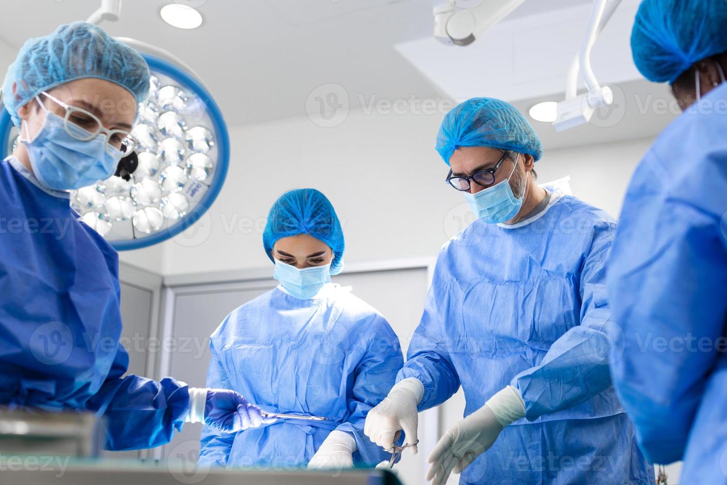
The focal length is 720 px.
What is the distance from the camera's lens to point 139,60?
159 centimetres

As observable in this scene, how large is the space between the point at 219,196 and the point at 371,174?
1028 millimetres

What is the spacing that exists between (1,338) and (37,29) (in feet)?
8.59

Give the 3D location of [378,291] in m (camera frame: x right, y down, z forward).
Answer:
(0.08, 0.25, 3.77)

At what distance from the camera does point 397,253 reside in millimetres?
3766

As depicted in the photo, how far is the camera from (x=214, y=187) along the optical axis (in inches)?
71.7

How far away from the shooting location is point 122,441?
165 cm

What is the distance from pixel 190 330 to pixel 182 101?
103 inches

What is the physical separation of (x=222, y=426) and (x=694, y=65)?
4.60 feet

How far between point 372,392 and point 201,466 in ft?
4.52

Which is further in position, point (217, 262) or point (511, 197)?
point (217, 262)

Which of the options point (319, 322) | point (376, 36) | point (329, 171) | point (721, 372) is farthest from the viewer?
point (329, 171)

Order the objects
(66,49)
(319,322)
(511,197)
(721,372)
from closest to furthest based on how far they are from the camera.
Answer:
(721,372), (66,49), (511,197), (319,322)

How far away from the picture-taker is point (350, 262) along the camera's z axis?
3.84m

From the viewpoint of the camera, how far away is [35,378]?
1.35 m

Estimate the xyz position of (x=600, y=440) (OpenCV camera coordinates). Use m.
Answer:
(0.52, 0.43, 1.60)

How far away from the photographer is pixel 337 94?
4.00 m

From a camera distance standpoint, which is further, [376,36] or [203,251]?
[203,251]

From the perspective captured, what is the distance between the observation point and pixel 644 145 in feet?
11.4

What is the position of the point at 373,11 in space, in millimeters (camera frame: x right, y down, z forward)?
(44, -1031, 3230)

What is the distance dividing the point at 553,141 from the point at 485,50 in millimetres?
566

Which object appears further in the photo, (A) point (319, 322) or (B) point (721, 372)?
(A) point (319, 322)

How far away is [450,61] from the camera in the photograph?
336cm
